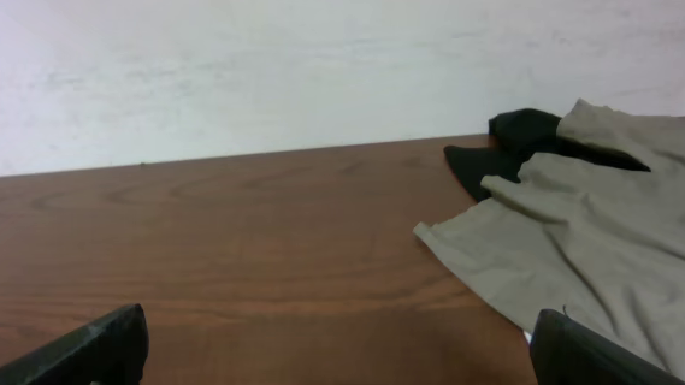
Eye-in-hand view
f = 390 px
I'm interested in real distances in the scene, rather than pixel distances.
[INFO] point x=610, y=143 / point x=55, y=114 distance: 72.7 cm
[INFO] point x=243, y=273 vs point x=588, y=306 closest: point x=588, y=306
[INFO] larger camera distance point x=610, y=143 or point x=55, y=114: point x=55, y=114
